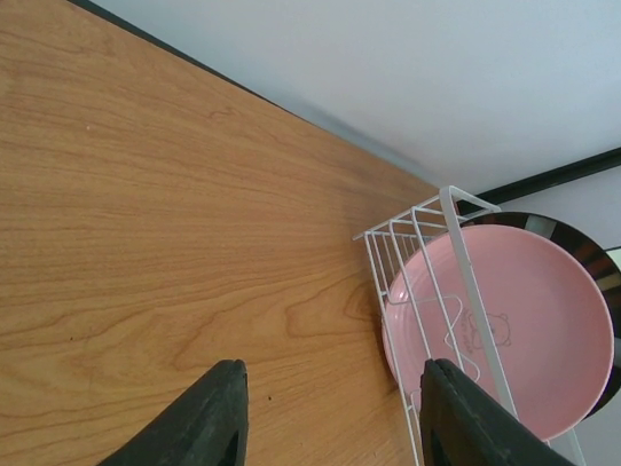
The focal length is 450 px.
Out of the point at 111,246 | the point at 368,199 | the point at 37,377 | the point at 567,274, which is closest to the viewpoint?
the point at 37,377

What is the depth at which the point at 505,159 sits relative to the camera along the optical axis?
0.77m

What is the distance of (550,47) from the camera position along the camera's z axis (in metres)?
0.43

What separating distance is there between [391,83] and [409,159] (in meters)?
0.25

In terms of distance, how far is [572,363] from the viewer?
387 mm

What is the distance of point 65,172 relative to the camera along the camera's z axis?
8.78 inches

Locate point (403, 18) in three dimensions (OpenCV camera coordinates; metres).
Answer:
(0.076, -0.174, 0.356)

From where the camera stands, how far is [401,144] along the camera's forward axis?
0.62 meters

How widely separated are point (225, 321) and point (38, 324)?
11.1cm

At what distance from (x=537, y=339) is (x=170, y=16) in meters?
0.41

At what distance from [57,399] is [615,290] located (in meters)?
0.46

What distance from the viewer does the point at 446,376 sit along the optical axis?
8.1 centimetres

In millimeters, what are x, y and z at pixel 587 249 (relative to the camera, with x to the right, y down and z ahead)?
(274, 16, 432)

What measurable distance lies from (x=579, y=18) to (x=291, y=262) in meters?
0.34

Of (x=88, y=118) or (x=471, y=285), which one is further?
(x=471, y=285)

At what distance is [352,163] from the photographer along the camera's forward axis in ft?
1.75

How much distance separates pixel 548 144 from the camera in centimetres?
72.8

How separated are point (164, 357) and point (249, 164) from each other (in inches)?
6.69

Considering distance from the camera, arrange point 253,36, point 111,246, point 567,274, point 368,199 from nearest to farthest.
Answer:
point 111,246 < point 253,36 < point 567,274 < point 368,199

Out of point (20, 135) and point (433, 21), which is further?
point (433, 21)

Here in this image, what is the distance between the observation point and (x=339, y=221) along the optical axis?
45.8 cm

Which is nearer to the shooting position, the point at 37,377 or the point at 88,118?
the point at 37,377

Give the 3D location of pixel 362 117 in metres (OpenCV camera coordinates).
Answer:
(0.061, -0.134, 0.514)
